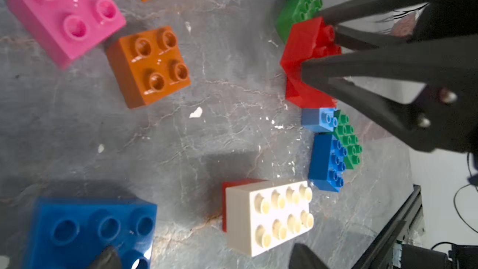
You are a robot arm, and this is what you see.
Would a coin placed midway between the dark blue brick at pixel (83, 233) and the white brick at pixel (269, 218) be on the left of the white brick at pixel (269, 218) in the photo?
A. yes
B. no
A
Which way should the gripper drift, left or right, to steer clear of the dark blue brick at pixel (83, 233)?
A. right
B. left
A
